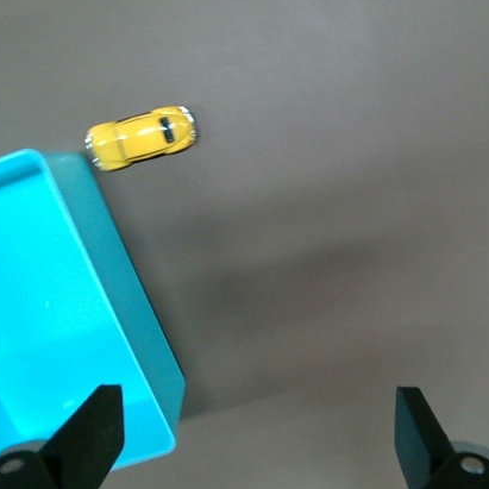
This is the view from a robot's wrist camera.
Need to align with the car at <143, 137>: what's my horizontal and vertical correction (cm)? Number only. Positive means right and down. (-13.9, -11.9)
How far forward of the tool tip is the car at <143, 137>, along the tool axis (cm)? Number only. 31.4
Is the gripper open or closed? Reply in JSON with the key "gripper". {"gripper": "open"}
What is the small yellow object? It is a toy car.
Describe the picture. A yellow toy car sits on a grey surface beside a bright blue bin, with two black gripper fingers at the bottom of the view.
